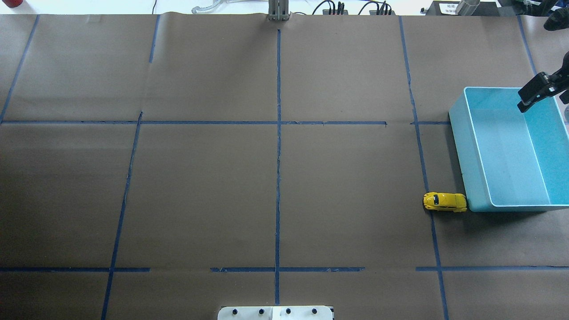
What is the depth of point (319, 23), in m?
1.03
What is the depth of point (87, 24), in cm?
102.1
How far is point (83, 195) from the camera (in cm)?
81.7
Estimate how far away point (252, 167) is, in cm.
85.1
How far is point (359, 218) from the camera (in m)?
0.80
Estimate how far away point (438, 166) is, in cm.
85.7
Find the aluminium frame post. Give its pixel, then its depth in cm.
(278, 10), 99.2 cm
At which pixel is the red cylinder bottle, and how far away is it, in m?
(11, 3), 1.156 m
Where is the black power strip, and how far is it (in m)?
(385, 10), 1.131 m
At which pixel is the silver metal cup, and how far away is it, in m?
(464, 7), 1.077 m
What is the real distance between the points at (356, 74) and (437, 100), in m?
0.25
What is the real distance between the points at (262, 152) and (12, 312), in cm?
68.6
